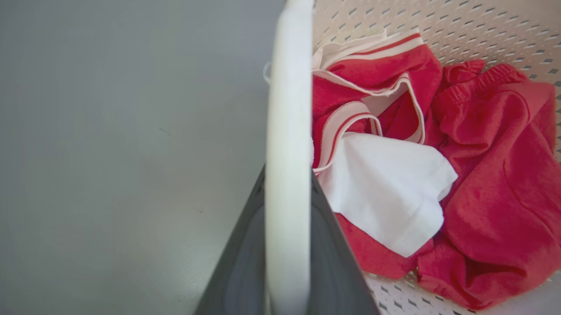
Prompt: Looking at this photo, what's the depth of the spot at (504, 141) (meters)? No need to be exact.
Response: The distance from the camera to the spot at (504, 141) is 0.14 meters.

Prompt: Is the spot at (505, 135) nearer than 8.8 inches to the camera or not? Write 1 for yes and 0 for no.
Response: 1

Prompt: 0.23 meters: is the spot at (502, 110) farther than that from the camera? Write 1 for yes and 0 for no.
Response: 0

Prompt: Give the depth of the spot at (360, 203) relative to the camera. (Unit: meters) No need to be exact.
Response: The camera is separated from the spot at (360, 203) by 0.14 meters.

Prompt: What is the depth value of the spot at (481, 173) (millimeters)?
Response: In this image, the depth of the spot at (481, 173) is roughly 148 millimeters.

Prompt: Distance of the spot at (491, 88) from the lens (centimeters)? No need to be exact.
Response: The camera is separated from the spot at (491, 88) by 16 centimeters.

